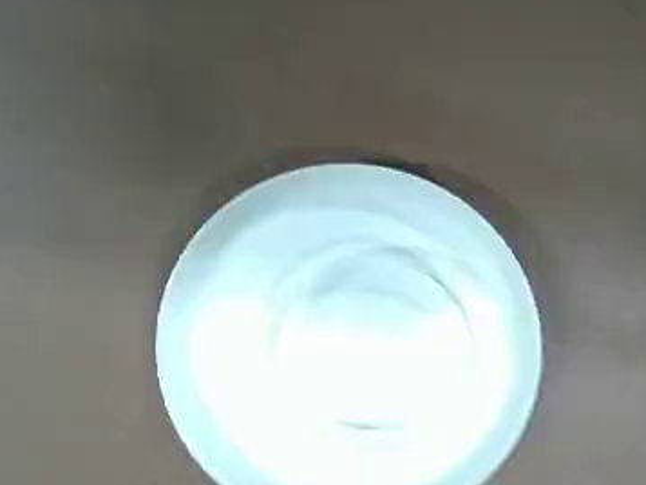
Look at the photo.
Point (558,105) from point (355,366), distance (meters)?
0.161 m or so.
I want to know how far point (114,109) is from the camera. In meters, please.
It's roughly 0.347 m from the lens.
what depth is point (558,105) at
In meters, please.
Close to 0.326 m.
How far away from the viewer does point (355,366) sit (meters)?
The depth is 0.352 m.
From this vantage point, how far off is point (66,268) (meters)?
Close to 0.361 m.
